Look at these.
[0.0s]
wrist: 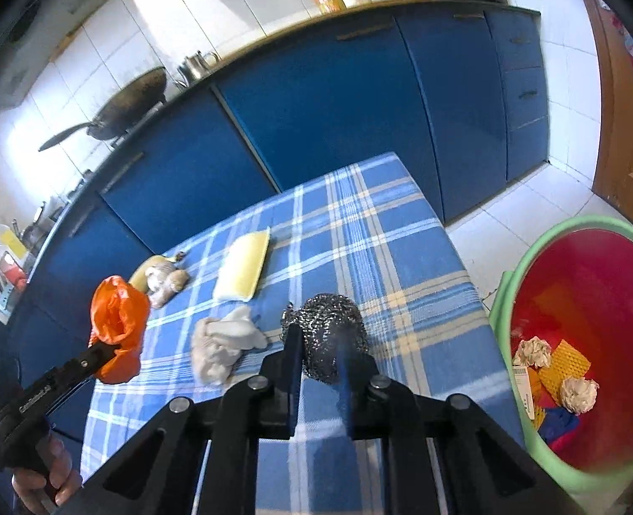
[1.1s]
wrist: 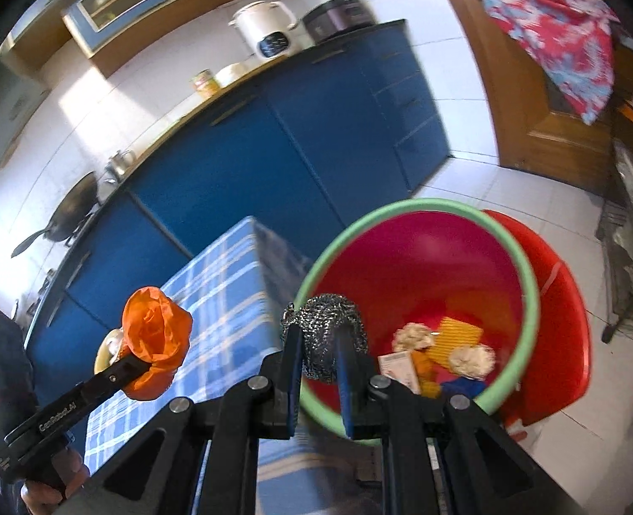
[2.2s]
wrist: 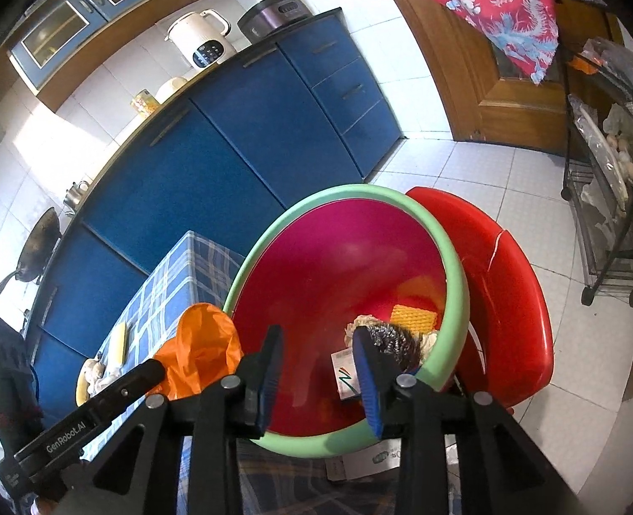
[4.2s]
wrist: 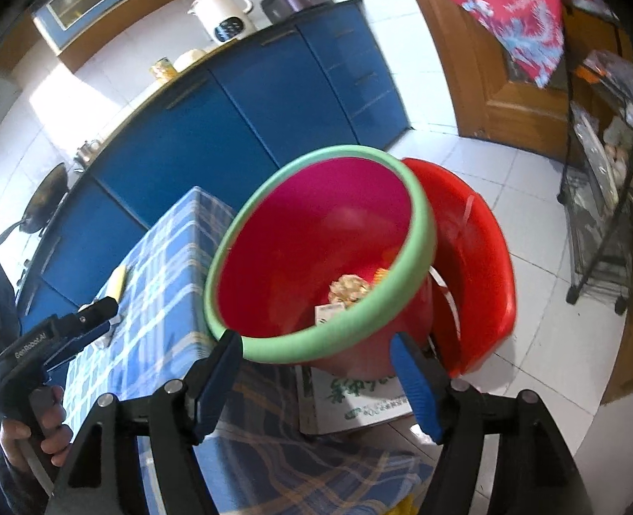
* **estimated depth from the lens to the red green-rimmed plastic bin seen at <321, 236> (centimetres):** 39.1
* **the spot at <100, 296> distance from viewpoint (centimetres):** 45.5
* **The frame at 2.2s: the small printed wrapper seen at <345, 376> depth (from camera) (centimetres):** 34.3
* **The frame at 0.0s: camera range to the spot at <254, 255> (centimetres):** 27.3
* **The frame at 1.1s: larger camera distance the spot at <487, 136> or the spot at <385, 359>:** spot at <487, 136>
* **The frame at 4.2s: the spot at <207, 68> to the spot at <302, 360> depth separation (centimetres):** 42.0
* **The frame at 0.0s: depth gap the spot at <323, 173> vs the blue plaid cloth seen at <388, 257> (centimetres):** 40.7
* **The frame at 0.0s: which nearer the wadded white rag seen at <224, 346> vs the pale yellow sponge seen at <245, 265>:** wadded white rag
